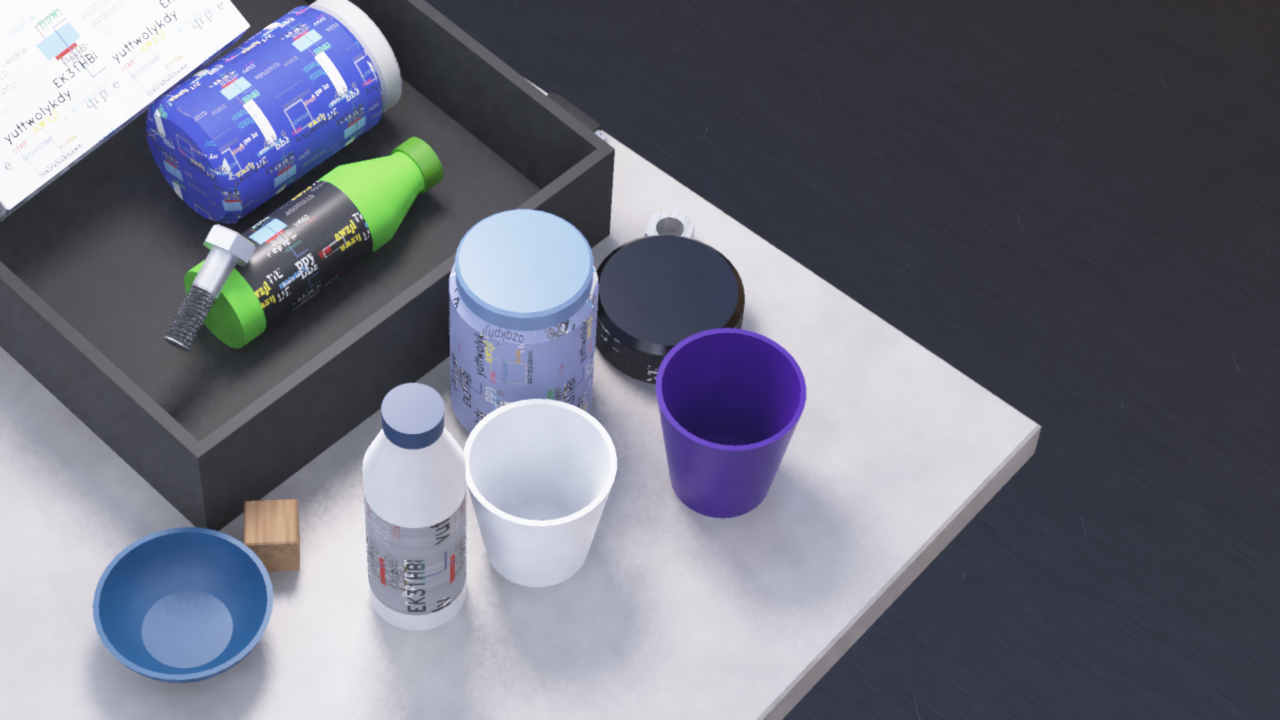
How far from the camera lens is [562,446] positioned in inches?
59.34

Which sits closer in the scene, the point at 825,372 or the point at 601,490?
the point at 601,490

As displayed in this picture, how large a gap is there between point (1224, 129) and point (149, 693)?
1.802 meters

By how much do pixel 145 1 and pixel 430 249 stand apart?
0.689ft

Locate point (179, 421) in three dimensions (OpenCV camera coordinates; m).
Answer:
(-0.249, 0.033, 1.560)

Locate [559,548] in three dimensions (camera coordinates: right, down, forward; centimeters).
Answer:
(-4.1, 9.6, 147.3)

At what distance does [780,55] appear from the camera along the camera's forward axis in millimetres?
3028

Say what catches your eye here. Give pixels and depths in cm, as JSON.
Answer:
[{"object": "cup", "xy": [731, 409], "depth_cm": 155.6}, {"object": "can", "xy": [662, 300], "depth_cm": 158.5}]

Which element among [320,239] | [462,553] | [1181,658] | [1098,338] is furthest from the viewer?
[1098,338]

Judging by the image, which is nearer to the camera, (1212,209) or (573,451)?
(573,451)

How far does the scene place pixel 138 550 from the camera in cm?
148.1

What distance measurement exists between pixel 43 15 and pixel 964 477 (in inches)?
22.15

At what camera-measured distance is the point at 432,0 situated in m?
3.051

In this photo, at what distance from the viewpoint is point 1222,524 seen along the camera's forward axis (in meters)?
2.700

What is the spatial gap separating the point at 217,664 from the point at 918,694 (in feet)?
3.972

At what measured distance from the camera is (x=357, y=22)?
5.370 ft

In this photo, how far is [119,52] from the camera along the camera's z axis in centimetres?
159.3

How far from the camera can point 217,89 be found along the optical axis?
1.596 meters
